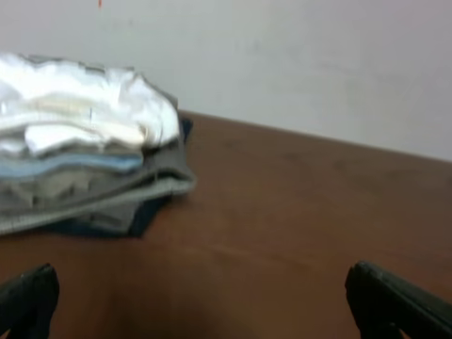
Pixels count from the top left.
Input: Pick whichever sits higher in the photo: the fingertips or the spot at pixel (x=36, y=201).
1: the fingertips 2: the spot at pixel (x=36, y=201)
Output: 2
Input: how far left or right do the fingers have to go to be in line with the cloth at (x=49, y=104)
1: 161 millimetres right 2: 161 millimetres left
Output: 2
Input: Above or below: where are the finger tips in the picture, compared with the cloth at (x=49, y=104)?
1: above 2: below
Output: 2
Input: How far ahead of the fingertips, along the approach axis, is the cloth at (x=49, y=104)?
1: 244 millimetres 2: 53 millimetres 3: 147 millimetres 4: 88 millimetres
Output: 1
